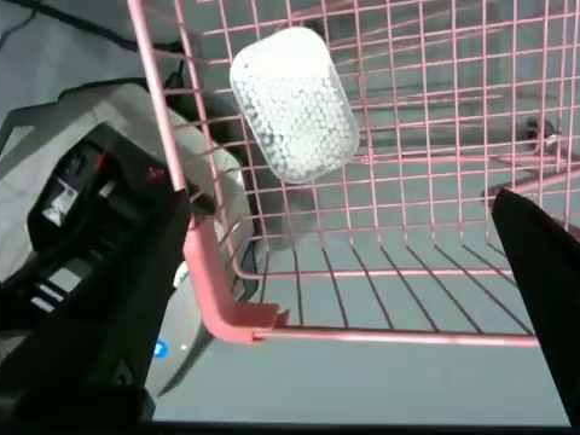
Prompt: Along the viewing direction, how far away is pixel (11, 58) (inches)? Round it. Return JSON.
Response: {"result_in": 38}

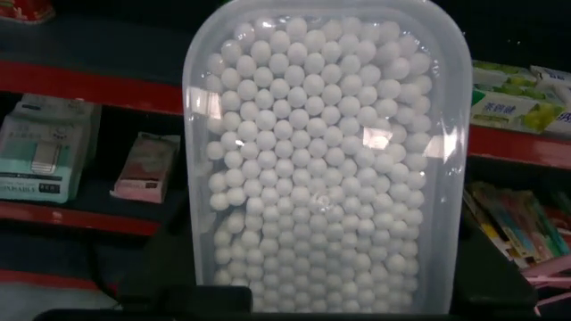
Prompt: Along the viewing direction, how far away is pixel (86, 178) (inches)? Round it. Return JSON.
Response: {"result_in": 29}

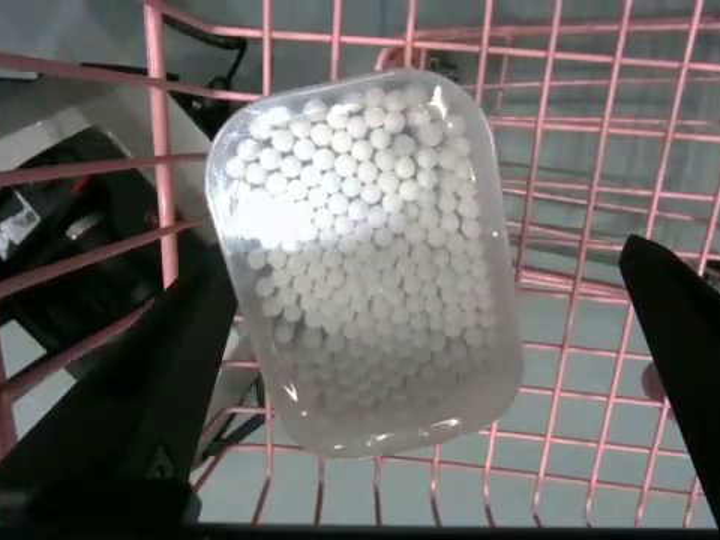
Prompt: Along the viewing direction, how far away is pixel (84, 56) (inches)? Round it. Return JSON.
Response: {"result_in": 32}

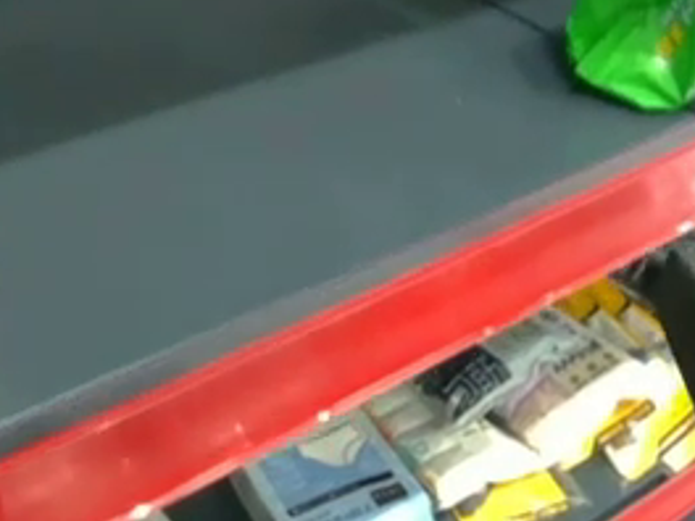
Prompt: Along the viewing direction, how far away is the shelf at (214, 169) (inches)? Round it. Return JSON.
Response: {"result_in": 15}

